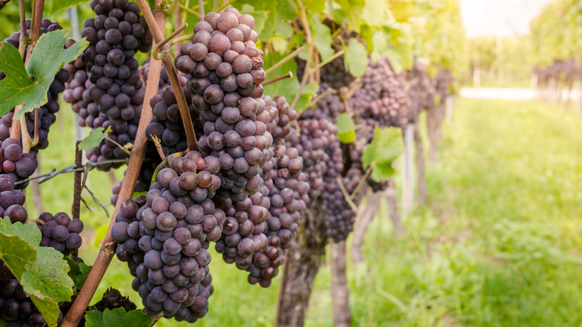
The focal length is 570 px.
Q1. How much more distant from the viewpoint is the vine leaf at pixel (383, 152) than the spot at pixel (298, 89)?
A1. 18.1 centimetres

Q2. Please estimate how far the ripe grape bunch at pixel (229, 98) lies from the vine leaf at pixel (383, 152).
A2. 49.8 centimetres

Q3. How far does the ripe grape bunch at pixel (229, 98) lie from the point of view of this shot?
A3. 39.1 centimetres

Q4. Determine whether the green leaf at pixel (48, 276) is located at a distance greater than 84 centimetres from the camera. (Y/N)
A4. N

